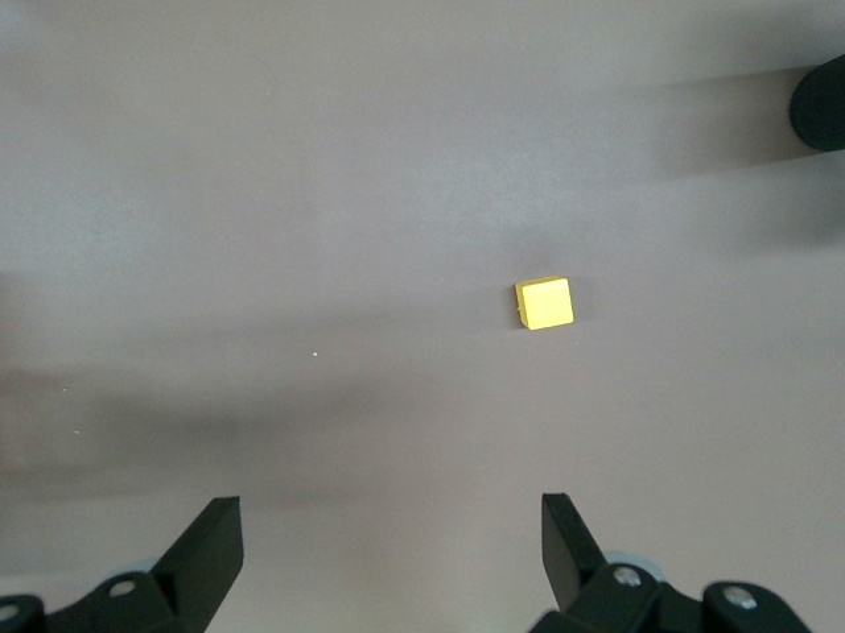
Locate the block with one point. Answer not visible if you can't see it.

<544, 303>

